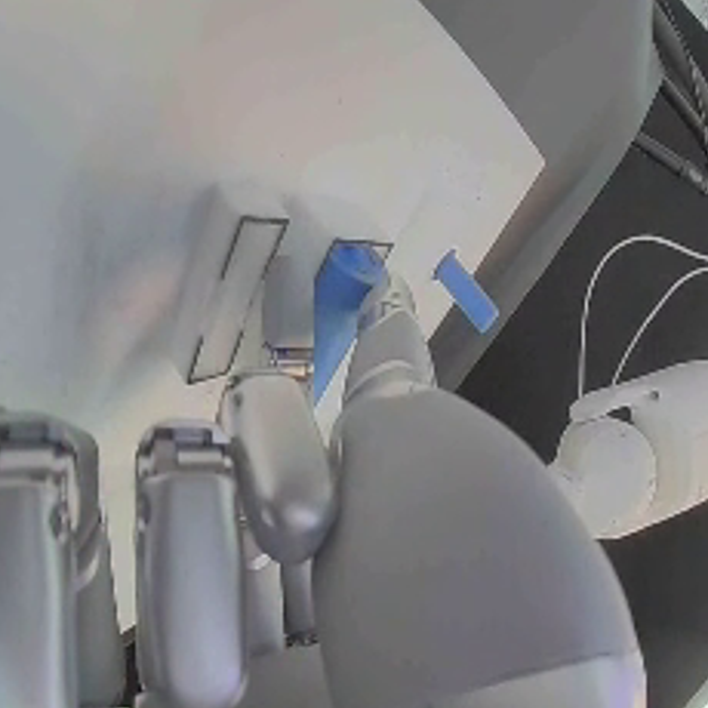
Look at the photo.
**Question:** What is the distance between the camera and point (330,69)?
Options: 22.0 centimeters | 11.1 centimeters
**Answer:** 11.1 centimeters

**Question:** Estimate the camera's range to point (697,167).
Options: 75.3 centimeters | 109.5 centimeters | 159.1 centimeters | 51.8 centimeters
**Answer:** 51.8 centimeters

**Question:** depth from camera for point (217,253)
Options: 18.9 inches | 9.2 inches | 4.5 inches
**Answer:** 4.5 inches

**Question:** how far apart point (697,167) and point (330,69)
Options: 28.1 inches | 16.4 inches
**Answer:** 28.1 inches

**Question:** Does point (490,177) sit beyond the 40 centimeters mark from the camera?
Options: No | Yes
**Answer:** No

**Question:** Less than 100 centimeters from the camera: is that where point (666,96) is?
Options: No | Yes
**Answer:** Yes

